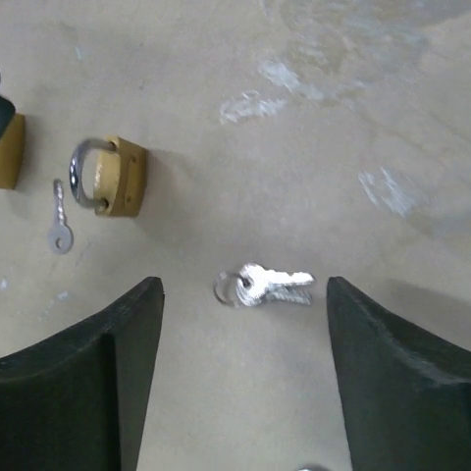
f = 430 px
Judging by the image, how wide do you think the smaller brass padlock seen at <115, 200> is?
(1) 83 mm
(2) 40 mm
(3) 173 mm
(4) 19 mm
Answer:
2
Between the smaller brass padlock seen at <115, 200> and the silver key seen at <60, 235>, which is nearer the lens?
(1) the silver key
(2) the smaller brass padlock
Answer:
2
